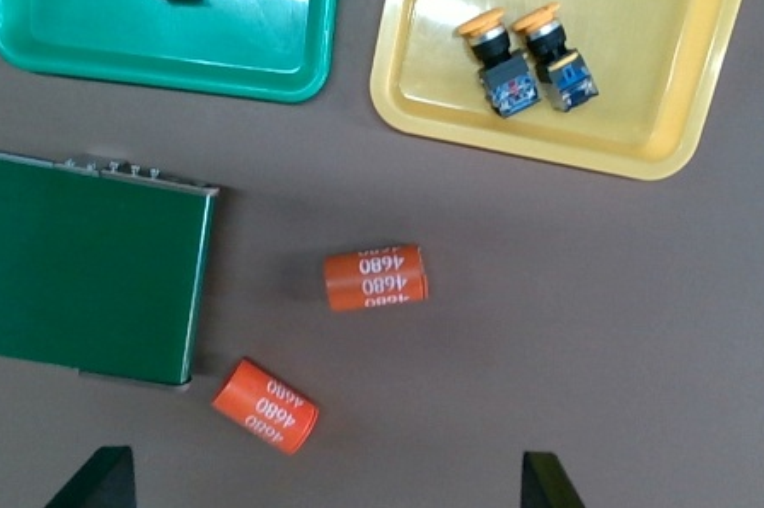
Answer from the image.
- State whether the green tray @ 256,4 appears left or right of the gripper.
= left
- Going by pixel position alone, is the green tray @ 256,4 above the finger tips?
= yep
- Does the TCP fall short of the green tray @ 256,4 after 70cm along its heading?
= nope
